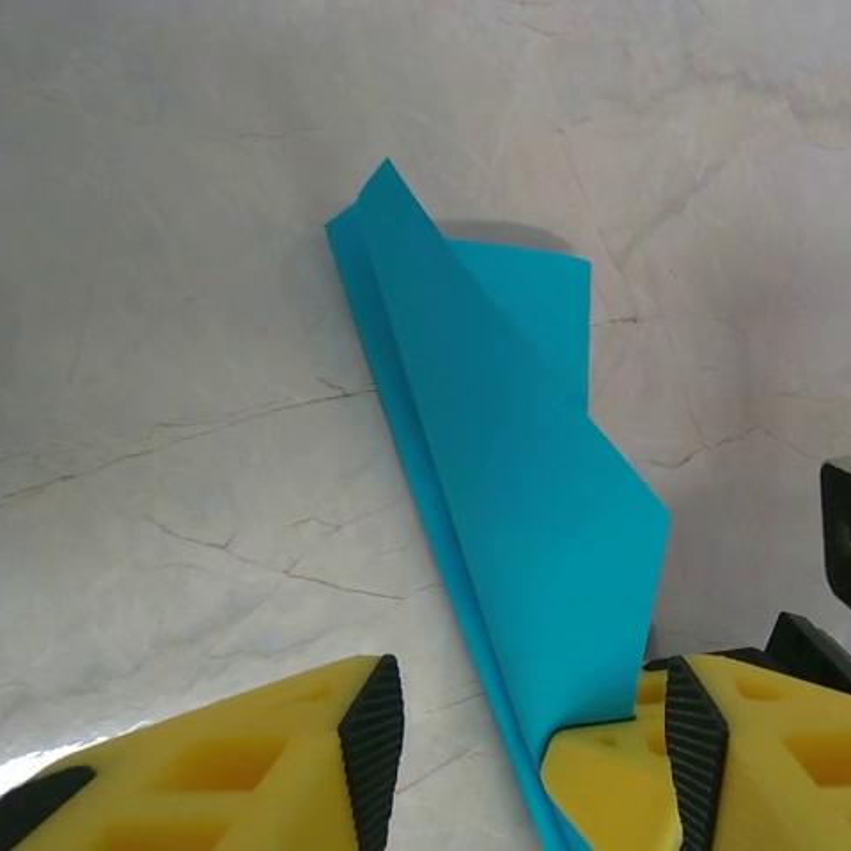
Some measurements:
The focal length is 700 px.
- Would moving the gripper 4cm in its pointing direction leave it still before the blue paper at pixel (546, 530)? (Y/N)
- Y
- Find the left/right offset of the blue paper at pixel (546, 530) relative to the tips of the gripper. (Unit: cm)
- right: 0.4cm
